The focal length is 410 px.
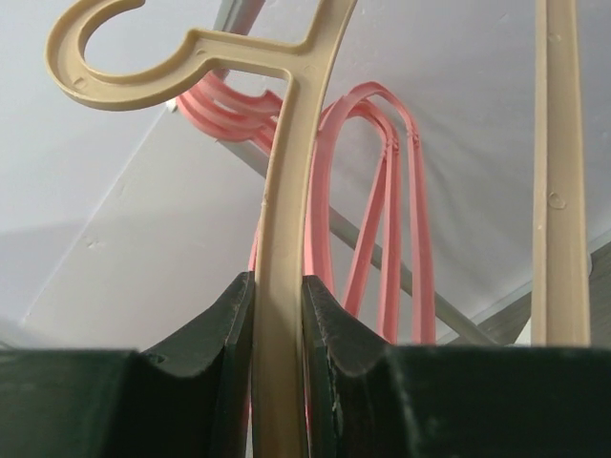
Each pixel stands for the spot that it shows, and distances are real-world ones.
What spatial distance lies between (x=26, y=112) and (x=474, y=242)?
68.9 centimetres

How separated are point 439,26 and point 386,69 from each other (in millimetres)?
75

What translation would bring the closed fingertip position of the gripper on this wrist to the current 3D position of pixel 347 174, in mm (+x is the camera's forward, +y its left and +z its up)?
(441, -69, 97)

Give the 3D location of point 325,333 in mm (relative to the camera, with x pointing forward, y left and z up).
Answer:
(90, -4, -23)

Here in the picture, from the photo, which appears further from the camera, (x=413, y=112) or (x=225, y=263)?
(x=225, y=263)

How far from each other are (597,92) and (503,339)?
0.353 metres

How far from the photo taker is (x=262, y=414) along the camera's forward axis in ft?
0.366

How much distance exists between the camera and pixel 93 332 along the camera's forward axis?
0.787m

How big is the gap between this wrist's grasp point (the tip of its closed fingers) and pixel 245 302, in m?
0.036

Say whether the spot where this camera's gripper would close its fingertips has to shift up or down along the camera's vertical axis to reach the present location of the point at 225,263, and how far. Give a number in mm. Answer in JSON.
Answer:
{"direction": "down", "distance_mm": 38}

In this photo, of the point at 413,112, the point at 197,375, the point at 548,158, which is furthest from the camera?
the point at 413,112

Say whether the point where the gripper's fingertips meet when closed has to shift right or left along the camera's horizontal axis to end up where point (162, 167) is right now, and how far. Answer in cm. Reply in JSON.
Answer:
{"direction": "left", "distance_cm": 20.2}

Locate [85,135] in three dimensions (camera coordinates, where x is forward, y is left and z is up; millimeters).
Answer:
(586, 321, 136)

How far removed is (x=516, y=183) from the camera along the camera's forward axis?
0.587 metres

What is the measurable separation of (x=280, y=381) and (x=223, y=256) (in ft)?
1.887

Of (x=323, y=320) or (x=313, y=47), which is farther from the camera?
(x=313, y=47)

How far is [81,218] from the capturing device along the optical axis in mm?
656

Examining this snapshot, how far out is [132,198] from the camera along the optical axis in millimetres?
633

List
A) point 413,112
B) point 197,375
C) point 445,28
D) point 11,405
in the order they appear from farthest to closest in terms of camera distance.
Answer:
point 413,112, point 445,28, point 197,375, point 11,405

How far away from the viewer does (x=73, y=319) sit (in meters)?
0.772

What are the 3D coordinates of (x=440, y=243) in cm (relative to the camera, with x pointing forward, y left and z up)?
(64.3, -20.6, -2.3)

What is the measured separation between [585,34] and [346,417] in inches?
23.32

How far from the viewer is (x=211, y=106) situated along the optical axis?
322 mm

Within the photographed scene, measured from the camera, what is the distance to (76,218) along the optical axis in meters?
0.656

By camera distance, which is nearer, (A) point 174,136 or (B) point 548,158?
(B) point 548,158

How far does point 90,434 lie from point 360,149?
561 millimetres

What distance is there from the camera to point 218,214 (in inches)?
25.13
